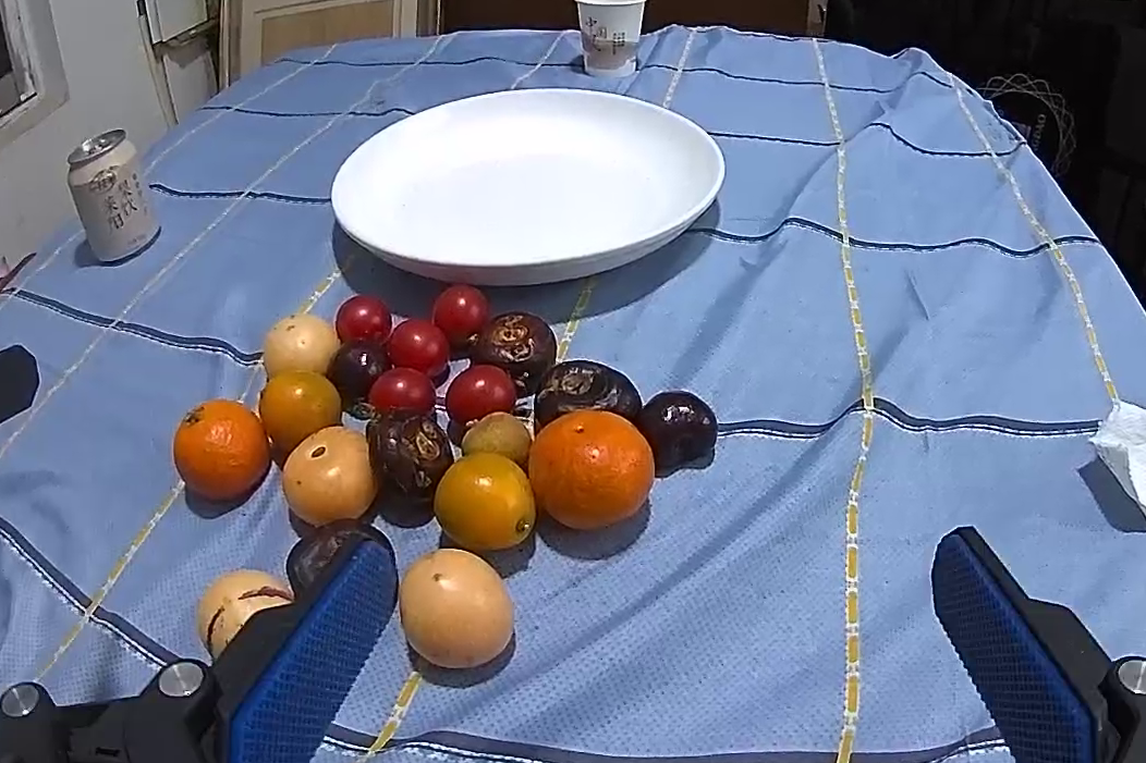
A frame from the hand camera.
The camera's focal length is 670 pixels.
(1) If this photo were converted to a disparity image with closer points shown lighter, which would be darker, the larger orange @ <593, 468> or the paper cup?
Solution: the paper cup
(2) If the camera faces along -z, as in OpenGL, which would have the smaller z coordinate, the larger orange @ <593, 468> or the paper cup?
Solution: the paper cup
